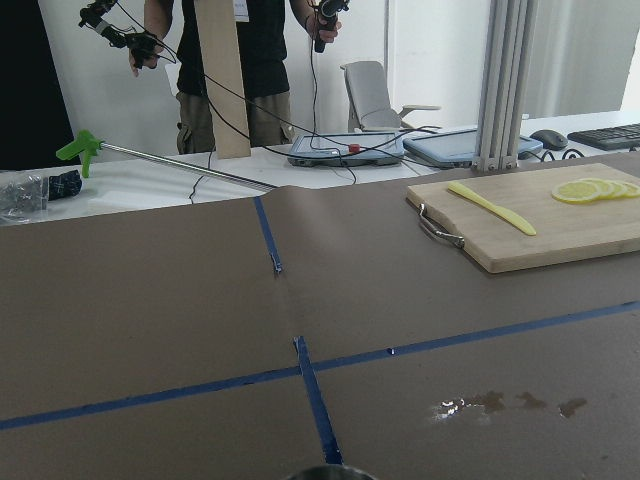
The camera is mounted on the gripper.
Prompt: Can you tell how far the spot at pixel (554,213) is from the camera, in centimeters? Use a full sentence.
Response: The estimated depth of the spot at pixel (554,213) from the camera is 56.9 cm.

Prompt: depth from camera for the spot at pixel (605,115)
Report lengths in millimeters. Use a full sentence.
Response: The spot at pixel (605,115) is at a depth of 1561 mm.

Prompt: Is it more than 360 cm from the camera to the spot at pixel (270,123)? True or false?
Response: False.

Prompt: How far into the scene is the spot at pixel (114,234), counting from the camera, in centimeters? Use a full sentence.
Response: The camera is separated from the spot at pixel (114,234) by 61.7 cm.

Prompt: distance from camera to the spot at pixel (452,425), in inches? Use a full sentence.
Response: The distance from the camera to the spot at pixel (452,425) is 12.3 in.

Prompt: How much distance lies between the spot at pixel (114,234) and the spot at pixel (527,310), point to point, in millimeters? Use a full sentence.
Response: The straight-line distance between the spot at pixel (114,234) and the spot at pixel (527,310) is 506 mm.

